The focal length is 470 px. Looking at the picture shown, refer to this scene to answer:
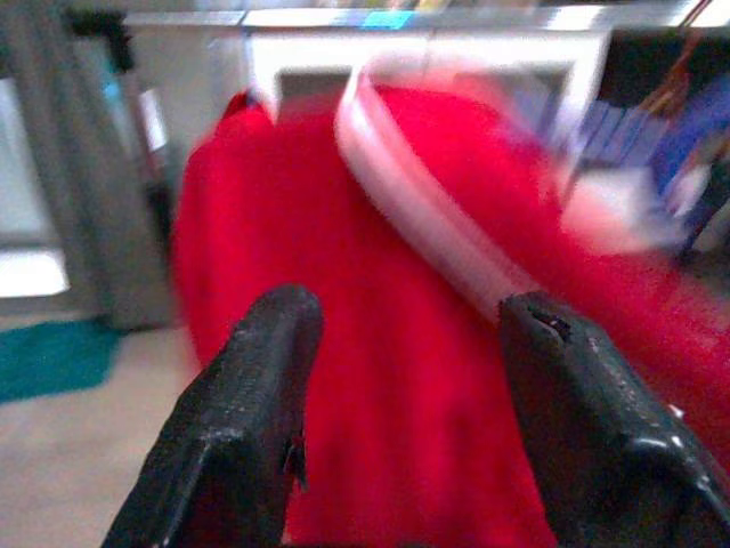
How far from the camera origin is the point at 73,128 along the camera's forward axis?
97.9cm

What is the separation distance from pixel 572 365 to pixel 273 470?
0.153 feet

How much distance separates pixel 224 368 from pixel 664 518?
62mm

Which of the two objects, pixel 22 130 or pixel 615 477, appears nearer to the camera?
pixel 615 477

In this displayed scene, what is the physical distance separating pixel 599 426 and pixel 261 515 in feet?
0.158

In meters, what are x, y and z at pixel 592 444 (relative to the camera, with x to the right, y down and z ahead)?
(0.031, 0.023, 0.063)

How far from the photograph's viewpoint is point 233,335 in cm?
7.8

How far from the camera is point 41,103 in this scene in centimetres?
95.6

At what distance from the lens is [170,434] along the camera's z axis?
0.200ft

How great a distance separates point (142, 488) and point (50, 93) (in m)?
1.160

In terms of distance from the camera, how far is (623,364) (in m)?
0.069

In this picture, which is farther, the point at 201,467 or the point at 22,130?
the point at 22,130

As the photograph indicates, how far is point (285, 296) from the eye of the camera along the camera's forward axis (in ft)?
0.296

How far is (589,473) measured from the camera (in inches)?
2.48

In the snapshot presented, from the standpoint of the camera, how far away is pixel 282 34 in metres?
0.779

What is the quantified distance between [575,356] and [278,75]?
33.19 inches

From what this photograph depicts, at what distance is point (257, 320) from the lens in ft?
0.264

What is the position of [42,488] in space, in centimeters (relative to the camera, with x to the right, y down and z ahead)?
(-64.4, 42.6, 91.2)

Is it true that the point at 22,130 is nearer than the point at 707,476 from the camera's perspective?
No

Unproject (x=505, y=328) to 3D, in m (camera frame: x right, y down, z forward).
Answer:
(0.028, 0.011, 0.092)

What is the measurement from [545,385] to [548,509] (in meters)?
0.020
